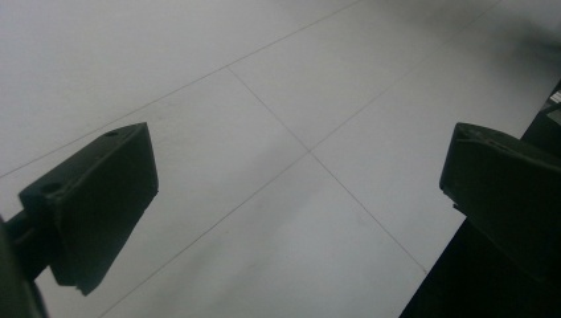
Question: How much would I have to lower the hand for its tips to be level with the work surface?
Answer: 7.8 cm.

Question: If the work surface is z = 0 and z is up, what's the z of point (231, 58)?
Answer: 0.0 cm.

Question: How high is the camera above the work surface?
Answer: 16.9 cm.

